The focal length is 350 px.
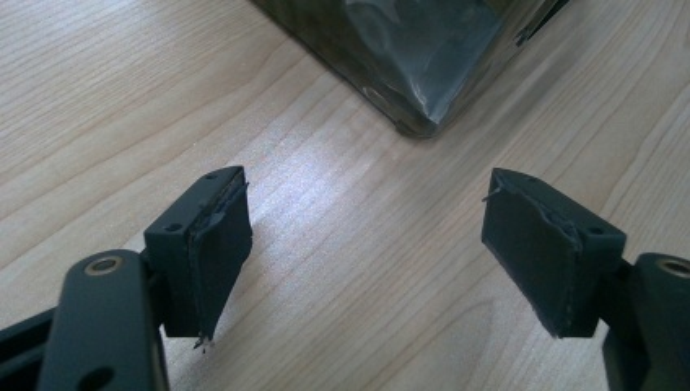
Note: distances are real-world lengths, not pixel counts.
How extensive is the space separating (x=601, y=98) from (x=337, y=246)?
0.141 m

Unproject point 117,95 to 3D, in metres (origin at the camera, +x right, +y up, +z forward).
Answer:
(-0.084, 0.037, 0.130)

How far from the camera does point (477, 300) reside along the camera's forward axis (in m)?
0.122

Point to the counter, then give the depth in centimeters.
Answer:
[122,98], 13.0 centimeters

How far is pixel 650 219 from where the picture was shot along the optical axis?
0.470 feet

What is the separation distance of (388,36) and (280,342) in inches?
4.25

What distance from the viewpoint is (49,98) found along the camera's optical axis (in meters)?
0.126

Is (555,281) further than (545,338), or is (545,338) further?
(545,338)

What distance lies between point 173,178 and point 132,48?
0.059 metres

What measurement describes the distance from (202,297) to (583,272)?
78mm

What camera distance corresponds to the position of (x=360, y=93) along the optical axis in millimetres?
144

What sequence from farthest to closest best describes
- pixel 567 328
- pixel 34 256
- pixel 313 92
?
pixel 313 92 > pixel 34 256 > pixel 567 328

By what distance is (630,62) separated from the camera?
6.76 inches

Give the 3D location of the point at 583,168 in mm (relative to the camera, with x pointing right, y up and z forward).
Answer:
(100, 11, 147)

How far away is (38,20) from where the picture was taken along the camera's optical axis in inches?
5.34

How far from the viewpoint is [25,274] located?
10.7 centimetres

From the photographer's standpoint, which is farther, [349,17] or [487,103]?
[487,103]

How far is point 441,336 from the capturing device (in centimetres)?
11.7
